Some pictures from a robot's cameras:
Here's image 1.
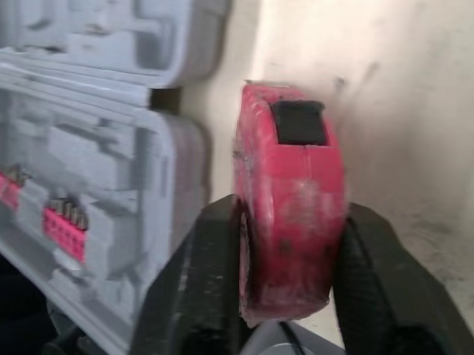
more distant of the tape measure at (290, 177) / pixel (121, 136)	Pixel (121, 136)
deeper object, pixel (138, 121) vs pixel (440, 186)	Pixel (138, 121)
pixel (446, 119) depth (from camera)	9.6 centimetres
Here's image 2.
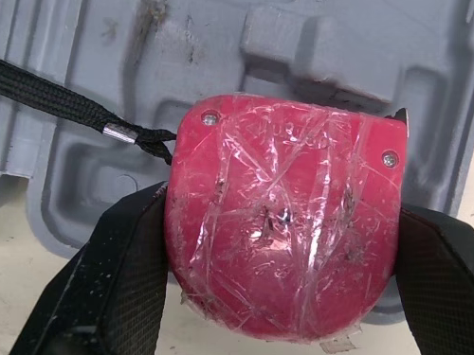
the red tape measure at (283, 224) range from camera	8.4 centimetres
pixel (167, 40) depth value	11.3 centimetres
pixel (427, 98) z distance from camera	11.6 centimetres
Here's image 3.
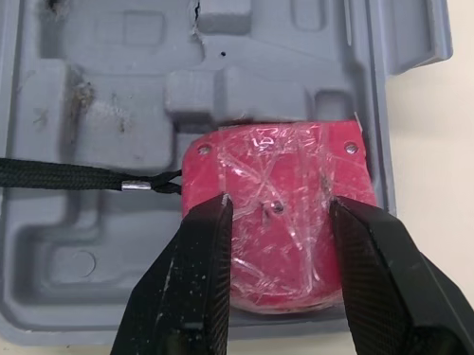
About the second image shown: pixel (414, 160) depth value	12.0 centimetres
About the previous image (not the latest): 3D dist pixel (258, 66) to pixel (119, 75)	4.1 centimetres
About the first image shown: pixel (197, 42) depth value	12.8 centimetres
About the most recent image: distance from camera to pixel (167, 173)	12.5 centimetres
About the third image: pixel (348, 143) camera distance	11.7 centimetres
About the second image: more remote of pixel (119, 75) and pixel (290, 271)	Pixel (119, 75)
